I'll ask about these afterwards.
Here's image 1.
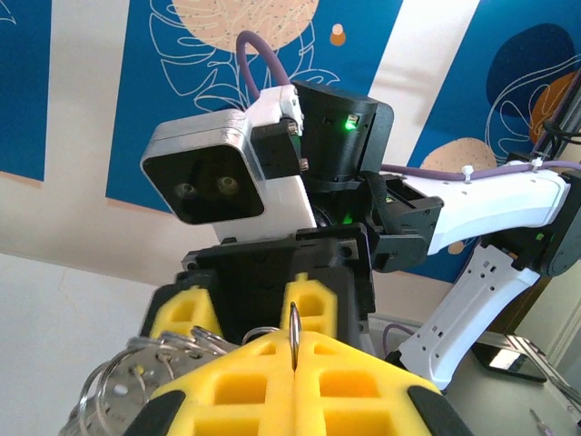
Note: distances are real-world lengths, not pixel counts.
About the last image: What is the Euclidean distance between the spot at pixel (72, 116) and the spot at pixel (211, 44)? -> 0.274 meters
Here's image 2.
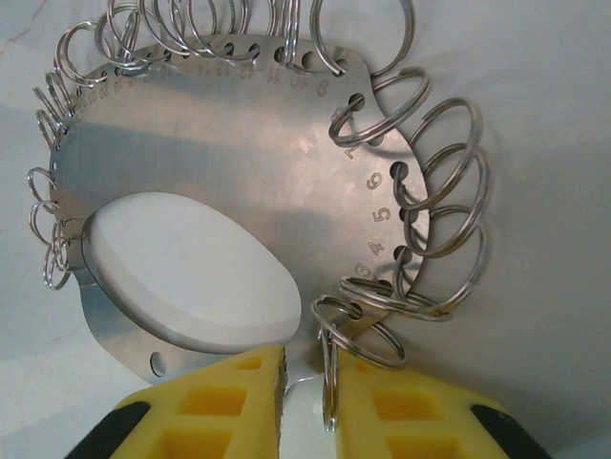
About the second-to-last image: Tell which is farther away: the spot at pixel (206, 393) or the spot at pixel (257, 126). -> The spot at pixel (257, 126)
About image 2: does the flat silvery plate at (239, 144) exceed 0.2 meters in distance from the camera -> Nope
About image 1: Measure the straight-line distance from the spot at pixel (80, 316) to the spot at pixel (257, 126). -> 0.572 meters
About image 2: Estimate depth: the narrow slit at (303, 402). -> 0.102 meters
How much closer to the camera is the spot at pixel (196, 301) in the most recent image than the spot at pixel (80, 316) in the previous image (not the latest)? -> 0.442 meters
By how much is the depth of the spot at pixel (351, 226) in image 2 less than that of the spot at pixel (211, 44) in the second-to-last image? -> 0.495 meters
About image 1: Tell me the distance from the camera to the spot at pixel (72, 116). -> 0.616 meters
